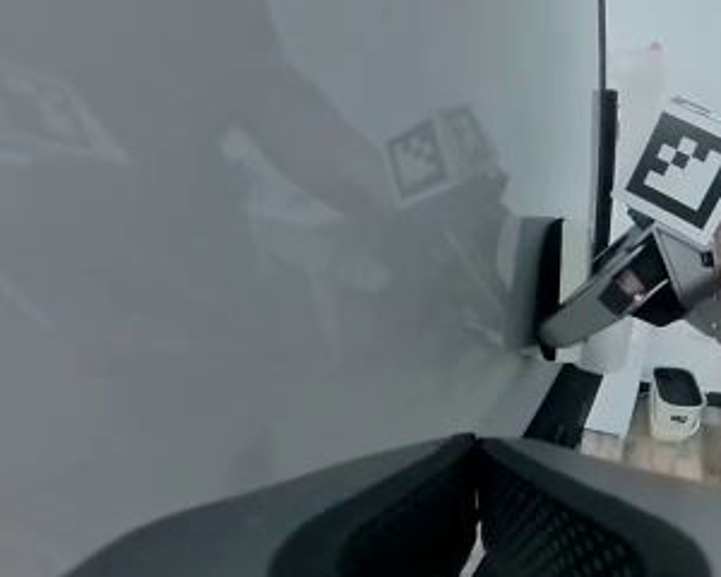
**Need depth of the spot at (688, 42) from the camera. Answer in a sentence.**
Its depth is about 67.7 cm.

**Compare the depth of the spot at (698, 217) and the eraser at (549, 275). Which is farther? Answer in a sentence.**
The eraser at (549, 275) is the more distant one.

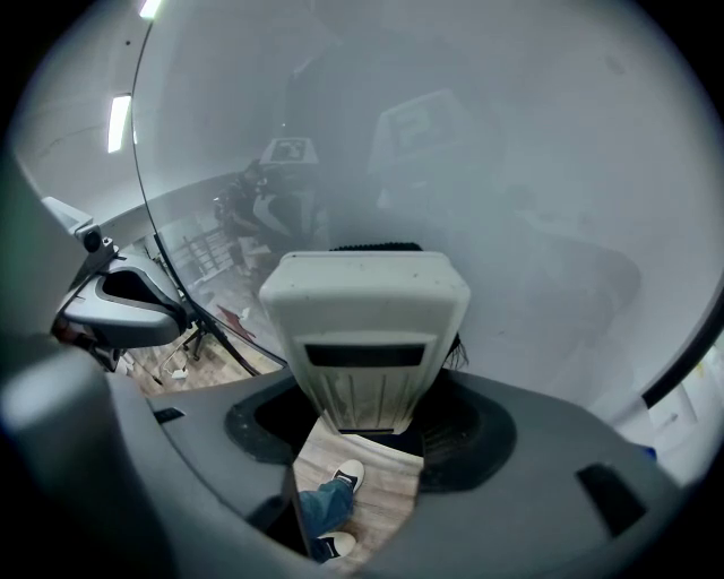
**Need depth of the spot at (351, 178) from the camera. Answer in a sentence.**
Its depth is about 7.0 cm.

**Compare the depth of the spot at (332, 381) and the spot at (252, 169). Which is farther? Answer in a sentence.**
The spot at (252, 169) is the more distant one.

